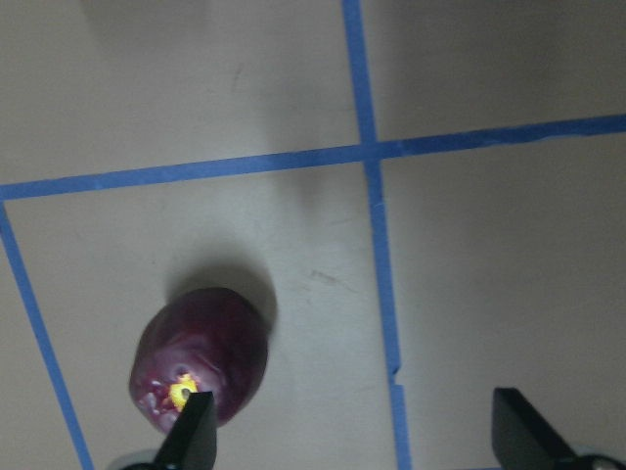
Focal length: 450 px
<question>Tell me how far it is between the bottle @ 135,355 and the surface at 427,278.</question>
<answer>can't see any bottle</answer>
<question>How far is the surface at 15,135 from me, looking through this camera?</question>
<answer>11 inches</answer>
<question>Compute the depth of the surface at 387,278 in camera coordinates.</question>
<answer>11 inches</answer>
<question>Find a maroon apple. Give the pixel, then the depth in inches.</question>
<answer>201,357, 9 inches</answer>
